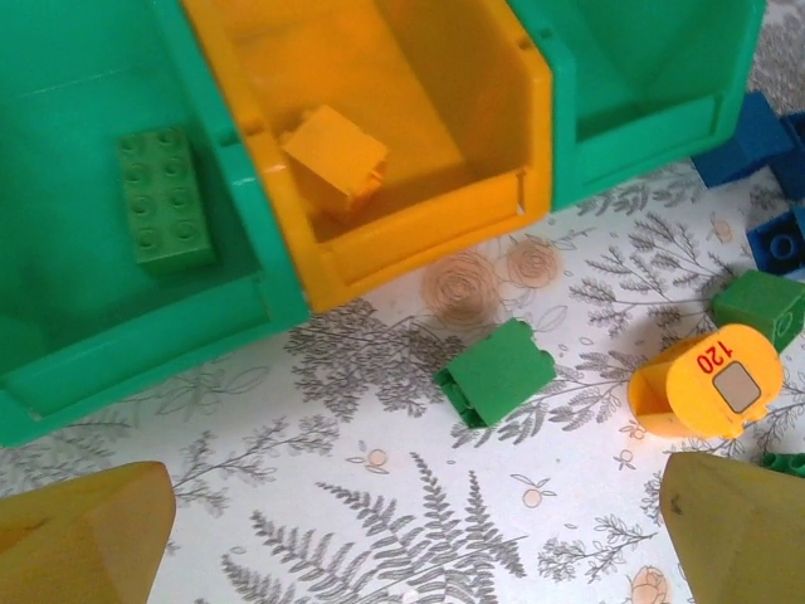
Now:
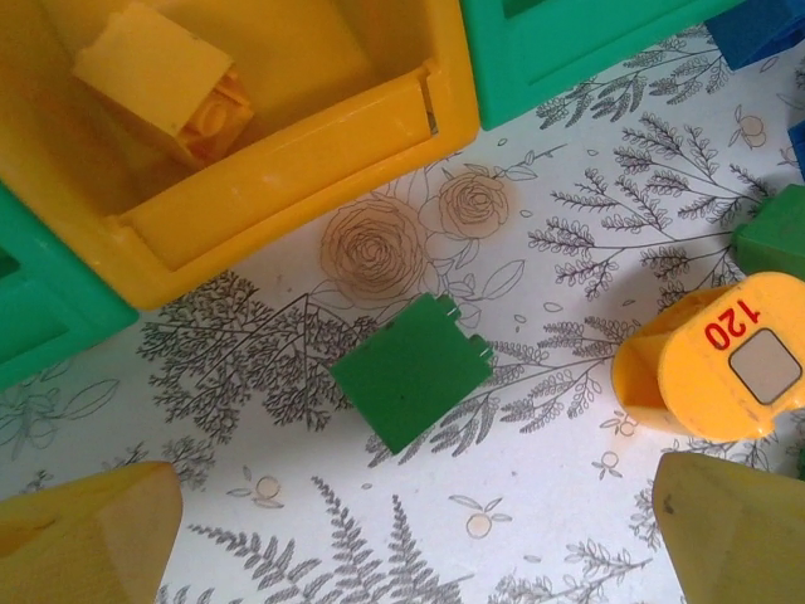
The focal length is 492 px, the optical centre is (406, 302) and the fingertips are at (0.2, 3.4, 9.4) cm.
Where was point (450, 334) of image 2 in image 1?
[527, 348]
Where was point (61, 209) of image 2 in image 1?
[301, 234]
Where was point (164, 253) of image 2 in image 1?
[345, 272]
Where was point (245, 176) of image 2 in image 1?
[404, 228]
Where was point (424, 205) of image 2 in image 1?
[497, 261]
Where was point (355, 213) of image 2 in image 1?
[448, 262]
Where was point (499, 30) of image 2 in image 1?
[571, 151]
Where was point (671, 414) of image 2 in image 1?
[674, 415]
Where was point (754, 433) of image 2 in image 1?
[729, 433]
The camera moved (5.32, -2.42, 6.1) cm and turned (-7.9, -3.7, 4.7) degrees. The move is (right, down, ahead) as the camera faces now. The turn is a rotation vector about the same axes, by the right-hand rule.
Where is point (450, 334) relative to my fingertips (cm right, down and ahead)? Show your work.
In image 1: (527, 348)
Lens distortion: small
Corrected for the turn = (527, 348) rotated by (7.9, 3.7, -4.7) degrees = (562, 269)
Parallax in x = 562 − 450 = 112 px
Pixels from centre = 562 − 406 = 156 px
Depth = (focal length × move right − pixels from centre × move ahead) ÷ parallax = (492 × 5.32 − 156 × 6.1) ÷ 112 = (2617.44 − 951.6) ÷ 112 = 1665.84 ÷ 112 = 14.9 cm
Right of the camera = (x − centre x) × depth ÷ focal length = (450 − 406) × 14.9 ÷ 492 = 1.3 cm
Down from the camera = (y − centre y) × depth ÷ focal length = (334 − 302) × 14.9 ÷ 492 = 1.0 cm
Offset = (right, down, depth) − fingertips = (1.3, 1.0, 14.9) − (0.2, 3.4, 9.4) = (1.1, -2.4, 5.5) cm
Between the fingers? no
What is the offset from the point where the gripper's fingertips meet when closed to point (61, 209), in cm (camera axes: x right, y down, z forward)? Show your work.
In image 1: (301, 234)
Lens distortion: small
Corrected for the turn = (301, 234) rotated by (7.9, 3.7, -4.7) degrees = (323, 172)
Parallax in x = 323 − 61 = 262 px
Pixels from centre = 323 − 406 = -83 px
Depth = (focal length × move right − pixels from centre × move ahead) ÷ parallax = (492 × 5.32 − (-83) × 6.1) ÷ 262 = (2617.44 − (-506.3)) ÷ 262 = 3123.74 ÷ 262 = 11.9 cm
Right of the camera ≈ -8.5 cm
Down from the camera ≈ -2.3 cm
Offset = (right, down, depth) − fingertips = (-8.5, -2.3, 11.9) − (0.2, 3.4, 9.4) = (-8.7, -5.7, 2.5) cm
Between the fingers? no
